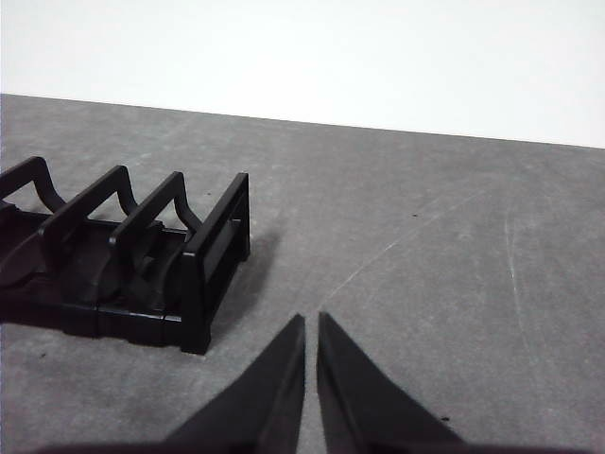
the spot at pixel <45, 393> range from camera = 24.6 centimeters
camera range to the spot at pixel <418, 439> = 6.6 centimeters
the spot at pixel <271, 116> / the spot at pixel <34, 229> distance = 45.2 centimeters
